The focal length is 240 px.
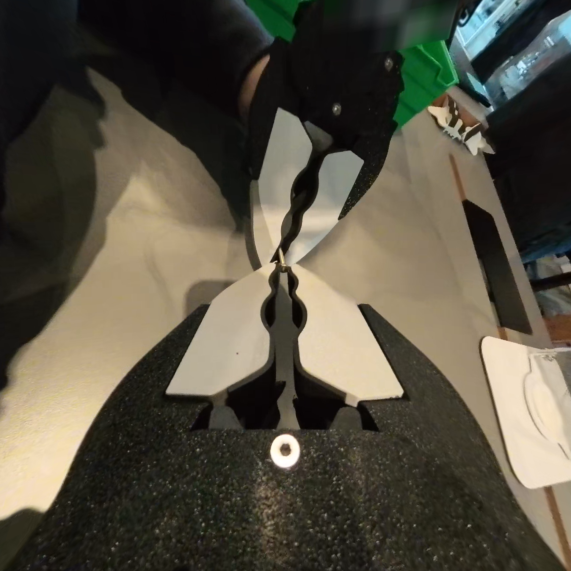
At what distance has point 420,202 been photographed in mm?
380

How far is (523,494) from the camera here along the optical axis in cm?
26.4

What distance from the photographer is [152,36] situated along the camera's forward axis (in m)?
0.191

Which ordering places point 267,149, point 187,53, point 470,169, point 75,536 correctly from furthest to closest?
1. point 470,169
2. point 187,53
3. point 267,149
4. point 75,536

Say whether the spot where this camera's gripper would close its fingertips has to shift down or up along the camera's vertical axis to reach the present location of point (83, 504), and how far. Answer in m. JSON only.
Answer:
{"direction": "down", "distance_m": 0.051}

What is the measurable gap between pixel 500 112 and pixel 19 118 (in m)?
0.913

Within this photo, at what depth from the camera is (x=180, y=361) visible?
2.82 inches

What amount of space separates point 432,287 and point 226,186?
284 millimetres

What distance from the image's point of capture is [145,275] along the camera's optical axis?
164mm

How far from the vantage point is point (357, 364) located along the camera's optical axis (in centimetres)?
7.1

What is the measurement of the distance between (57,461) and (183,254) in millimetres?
132

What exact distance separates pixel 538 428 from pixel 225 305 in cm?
44.3

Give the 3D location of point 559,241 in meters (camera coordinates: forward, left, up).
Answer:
(1.429, -1.637, 0.260)

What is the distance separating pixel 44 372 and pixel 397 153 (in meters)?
0.495

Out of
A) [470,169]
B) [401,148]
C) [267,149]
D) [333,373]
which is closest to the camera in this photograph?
[333,373]

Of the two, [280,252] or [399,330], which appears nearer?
[280,252]

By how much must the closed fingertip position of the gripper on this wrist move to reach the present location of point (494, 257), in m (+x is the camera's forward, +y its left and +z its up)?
(0.296, -0.382, 0.041)

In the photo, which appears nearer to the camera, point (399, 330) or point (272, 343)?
point (272, 343)

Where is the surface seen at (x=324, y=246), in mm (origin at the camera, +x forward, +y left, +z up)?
(252, -41, 41)

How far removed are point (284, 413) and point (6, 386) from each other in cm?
15.5

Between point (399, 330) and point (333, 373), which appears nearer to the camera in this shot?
point (333, 373)

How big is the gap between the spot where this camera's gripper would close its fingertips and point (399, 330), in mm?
181

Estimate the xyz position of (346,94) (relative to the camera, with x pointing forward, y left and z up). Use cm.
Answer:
(13.9, -3.6, 11.1)

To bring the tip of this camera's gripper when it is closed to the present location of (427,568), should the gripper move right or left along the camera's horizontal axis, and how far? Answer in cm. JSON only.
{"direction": "right", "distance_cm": 2.1}

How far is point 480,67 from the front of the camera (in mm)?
2427

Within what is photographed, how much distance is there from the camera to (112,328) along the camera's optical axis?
14.6cm

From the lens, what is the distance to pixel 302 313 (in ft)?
0.309
